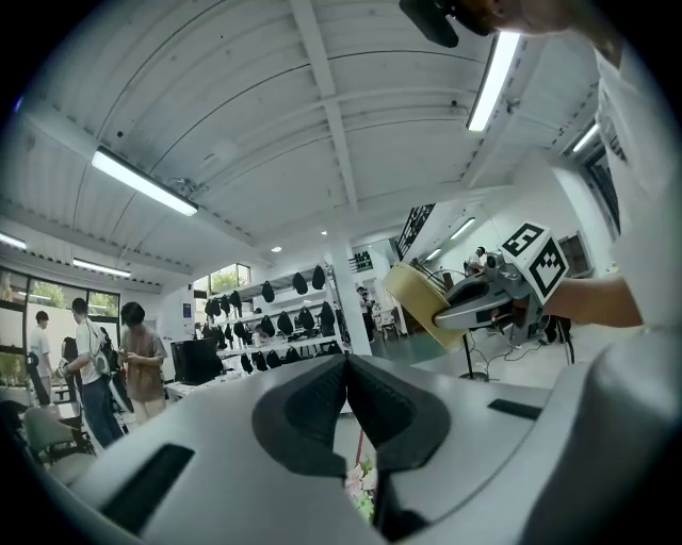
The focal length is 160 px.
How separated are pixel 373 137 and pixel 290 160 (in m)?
0.900

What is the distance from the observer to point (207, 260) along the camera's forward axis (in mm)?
2807

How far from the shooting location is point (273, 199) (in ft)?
6.307

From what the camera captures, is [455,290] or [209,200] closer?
[455,290]

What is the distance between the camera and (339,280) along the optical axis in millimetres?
2280

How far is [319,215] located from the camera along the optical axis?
245.1cm

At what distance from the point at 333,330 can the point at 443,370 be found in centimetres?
172.1

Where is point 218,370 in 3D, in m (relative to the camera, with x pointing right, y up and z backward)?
(-1.464, -1.148, -1.455)

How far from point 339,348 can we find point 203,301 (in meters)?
5.469

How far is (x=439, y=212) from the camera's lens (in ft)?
10.660

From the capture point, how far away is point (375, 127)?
48.87 inches

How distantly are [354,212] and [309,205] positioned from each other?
685 millimetres

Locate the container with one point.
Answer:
[418,303]

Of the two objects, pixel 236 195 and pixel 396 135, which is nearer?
pixel 396 135

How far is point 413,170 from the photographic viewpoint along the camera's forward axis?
191.8cm

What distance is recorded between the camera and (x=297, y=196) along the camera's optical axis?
199.9cm

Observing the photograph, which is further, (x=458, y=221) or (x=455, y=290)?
(x=458, y=221)

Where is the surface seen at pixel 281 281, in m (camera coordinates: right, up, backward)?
(-0.782, -0.094, -1.990)
